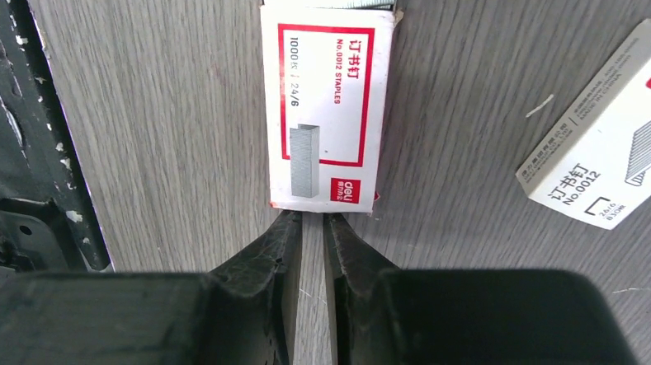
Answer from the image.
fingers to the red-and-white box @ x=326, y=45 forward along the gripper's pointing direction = 0.7 cm.
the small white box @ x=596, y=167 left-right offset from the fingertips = Right by 8.4 cm.
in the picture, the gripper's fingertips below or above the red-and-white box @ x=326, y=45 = Below.
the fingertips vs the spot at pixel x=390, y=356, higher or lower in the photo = Higher.
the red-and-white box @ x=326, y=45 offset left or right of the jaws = Right by 0.5 cm.
